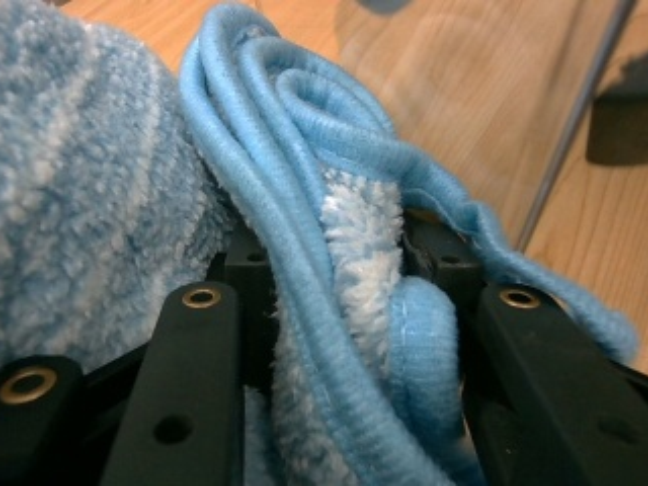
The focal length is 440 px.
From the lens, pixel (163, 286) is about 8 centimetres away.
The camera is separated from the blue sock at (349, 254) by 7 centimetres.
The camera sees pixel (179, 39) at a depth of 27 centimetres.
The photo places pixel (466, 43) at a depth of 23 centimetres.
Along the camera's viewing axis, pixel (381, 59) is 23 centimetres out.
